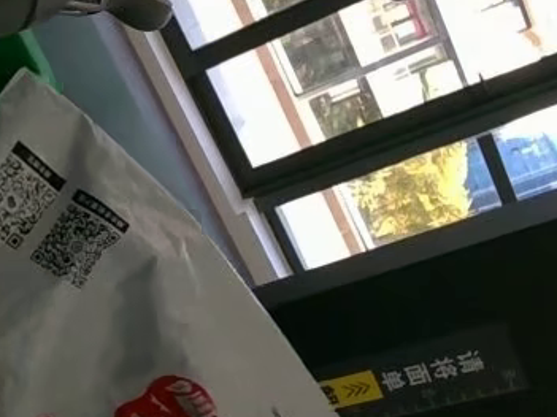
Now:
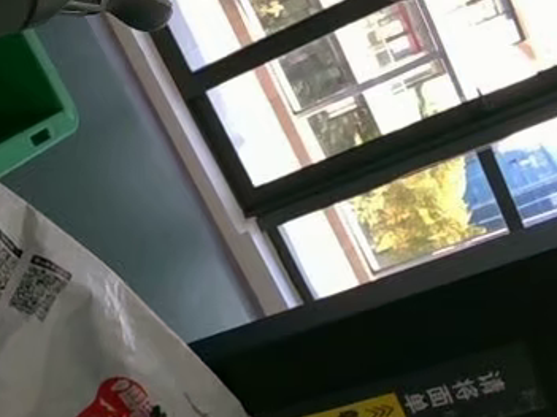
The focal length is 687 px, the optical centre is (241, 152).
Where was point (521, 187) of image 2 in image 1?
[522, 175]
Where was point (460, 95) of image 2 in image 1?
[463, 80]
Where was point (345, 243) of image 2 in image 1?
[343, 226]
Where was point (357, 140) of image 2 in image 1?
[359, 124]
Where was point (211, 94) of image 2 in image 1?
[212, 73]
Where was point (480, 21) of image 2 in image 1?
[485, 8]
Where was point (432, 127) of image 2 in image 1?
[433, 111]
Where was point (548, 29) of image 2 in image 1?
[552, 16]
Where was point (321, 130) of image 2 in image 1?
[323, 114]
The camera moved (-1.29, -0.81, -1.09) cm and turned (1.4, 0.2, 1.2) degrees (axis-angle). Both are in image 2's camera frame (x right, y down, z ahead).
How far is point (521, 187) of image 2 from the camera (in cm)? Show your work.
Match in image 1: (522, 175)
Lens distortion: small
With the camera's turn undone = (522, 175) rotated by (-1.4, -0.2, -1.2) degrees = (520, 186)
Parallax in x = 520 - 521 = -1 px, too small to triangulate
Depth ≈ 313.8 cm
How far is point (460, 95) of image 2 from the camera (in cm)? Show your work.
Match in image 1: (463, 80)
Lens distortion: small
With the camera's turn undone = (463, 80) rotated by (-1.4, -0.2, -1.2) degrees = (458, 92)
Parallax in y = 92 - 95 = -3 px, too small to triangulate
Depth ≈ 296.3 cm
